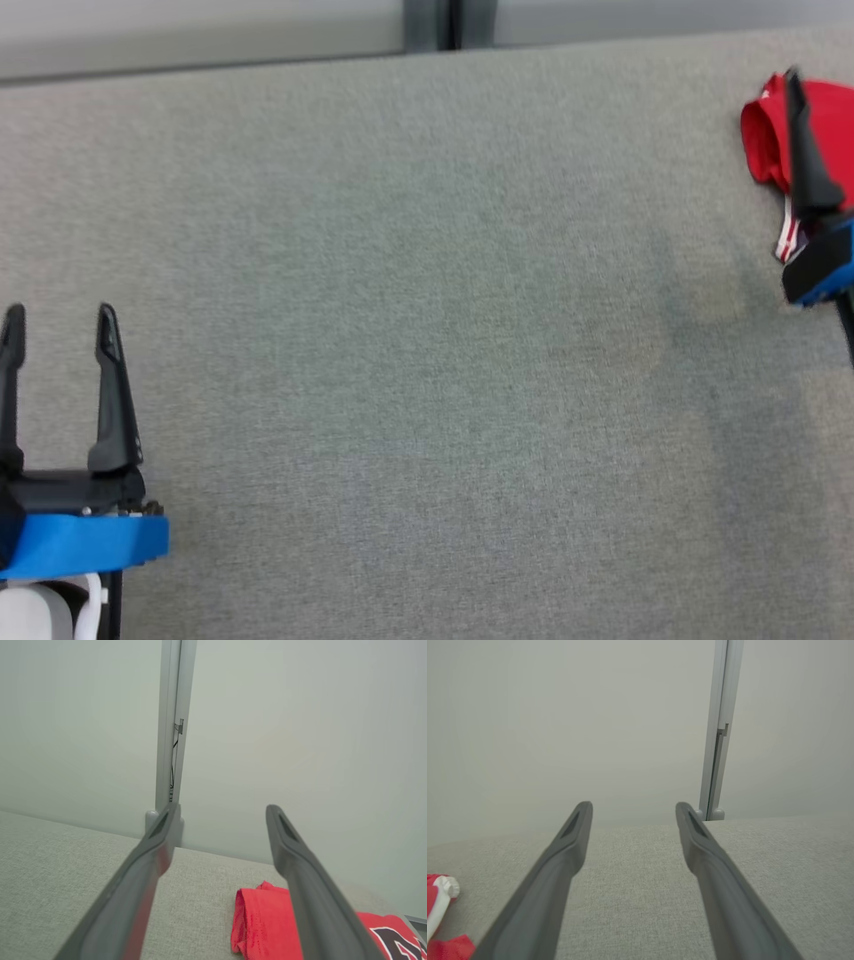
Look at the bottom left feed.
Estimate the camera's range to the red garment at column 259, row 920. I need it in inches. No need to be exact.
Approximately 8 inches.
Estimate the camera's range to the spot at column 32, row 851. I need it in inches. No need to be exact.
Approximately 11 inches.
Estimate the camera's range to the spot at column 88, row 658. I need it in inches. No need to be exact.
Approximately 18 inches.
